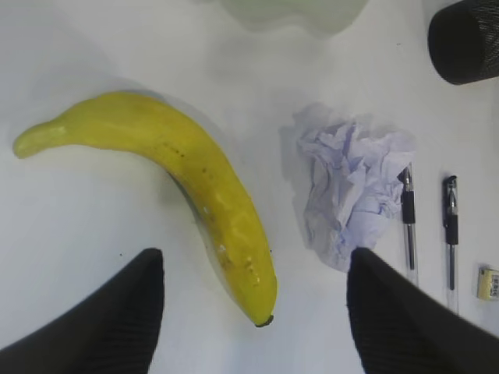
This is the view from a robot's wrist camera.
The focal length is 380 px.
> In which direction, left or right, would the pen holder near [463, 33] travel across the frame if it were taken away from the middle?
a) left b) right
b
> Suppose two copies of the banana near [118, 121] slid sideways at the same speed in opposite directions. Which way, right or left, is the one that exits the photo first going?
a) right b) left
b
